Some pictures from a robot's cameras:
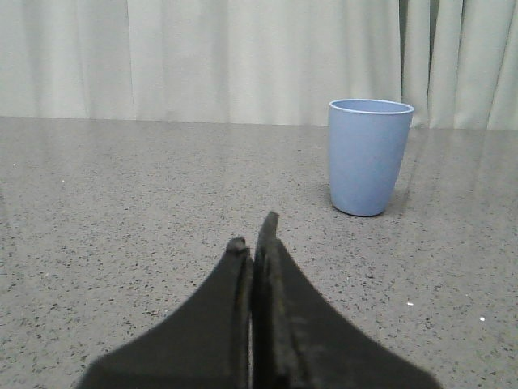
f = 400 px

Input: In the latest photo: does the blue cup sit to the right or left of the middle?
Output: Right
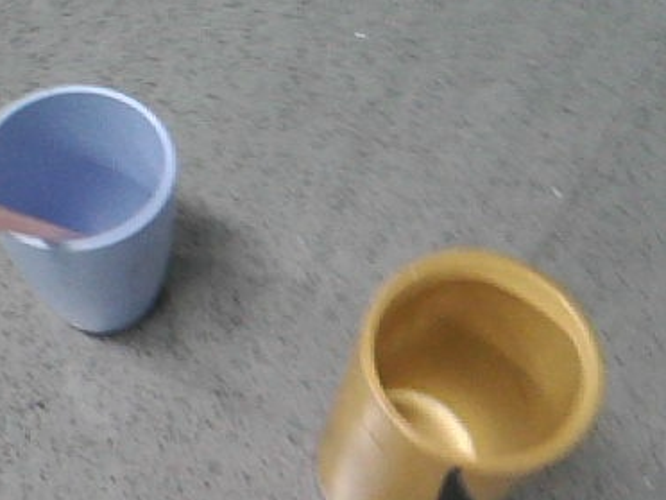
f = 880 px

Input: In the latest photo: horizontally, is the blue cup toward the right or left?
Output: Left
